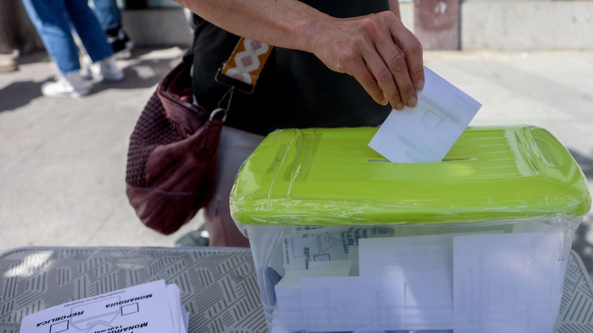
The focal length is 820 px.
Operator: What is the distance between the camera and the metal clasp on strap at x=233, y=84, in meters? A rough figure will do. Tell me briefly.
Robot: 1.4 meters.
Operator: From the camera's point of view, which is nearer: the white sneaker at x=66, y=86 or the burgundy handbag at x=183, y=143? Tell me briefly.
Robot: The burgundy handbag is closer.
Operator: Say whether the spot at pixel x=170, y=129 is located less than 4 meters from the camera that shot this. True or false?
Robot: True
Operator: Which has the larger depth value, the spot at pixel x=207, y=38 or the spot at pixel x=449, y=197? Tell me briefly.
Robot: My answer is the spot at pixel x=207, y=38.
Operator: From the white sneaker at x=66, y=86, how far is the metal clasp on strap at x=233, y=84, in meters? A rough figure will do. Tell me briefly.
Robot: About 2.5 meters.
